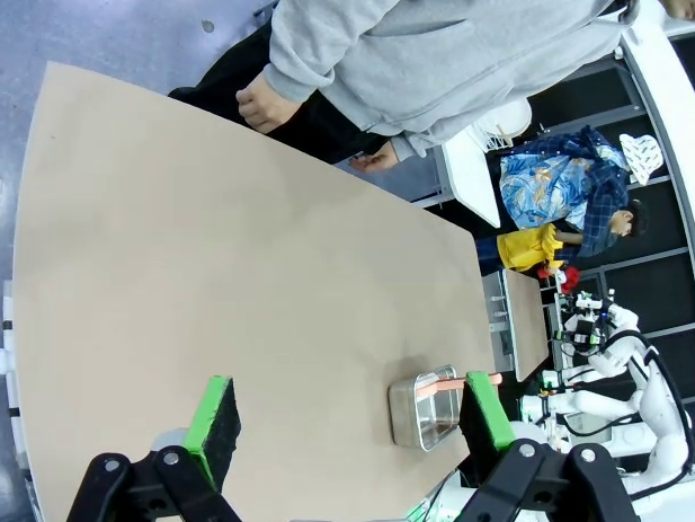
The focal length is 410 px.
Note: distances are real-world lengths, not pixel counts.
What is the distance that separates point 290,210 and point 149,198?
0.687ft

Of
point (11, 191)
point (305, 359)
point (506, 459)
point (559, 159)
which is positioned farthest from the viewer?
point (559, 159)

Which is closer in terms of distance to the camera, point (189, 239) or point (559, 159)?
point (189, 239)

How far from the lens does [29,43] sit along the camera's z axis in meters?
0.915

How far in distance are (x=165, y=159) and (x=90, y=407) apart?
254mm

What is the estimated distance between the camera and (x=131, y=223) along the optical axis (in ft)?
1.129

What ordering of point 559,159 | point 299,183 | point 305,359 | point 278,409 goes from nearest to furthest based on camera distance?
point 278,409 → point 305,359 → point 299,183 → point 559,159

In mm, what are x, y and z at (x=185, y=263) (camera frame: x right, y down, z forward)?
(-162, 2, 388)

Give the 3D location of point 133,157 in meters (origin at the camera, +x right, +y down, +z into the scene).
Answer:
(-0.211, -0.103, 0.358)

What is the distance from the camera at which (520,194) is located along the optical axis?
1.869m

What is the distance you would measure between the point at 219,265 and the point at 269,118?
0.717 feet

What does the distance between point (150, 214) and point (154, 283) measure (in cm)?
6.8

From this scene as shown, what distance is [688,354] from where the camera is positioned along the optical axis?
2814 millimetres

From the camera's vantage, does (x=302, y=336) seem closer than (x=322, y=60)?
No

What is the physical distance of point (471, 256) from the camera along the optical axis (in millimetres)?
1167

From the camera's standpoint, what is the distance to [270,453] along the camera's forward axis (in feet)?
1.368

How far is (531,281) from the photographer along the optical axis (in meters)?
2.629

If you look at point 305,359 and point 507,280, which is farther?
point 507,280

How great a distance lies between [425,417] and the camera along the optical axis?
723mm

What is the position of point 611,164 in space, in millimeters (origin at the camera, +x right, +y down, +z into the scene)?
(1242, -464, 1616)

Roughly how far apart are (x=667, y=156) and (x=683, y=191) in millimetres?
356

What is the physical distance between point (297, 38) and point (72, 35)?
1230 mm

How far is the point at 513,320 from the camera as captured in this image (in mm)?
1991
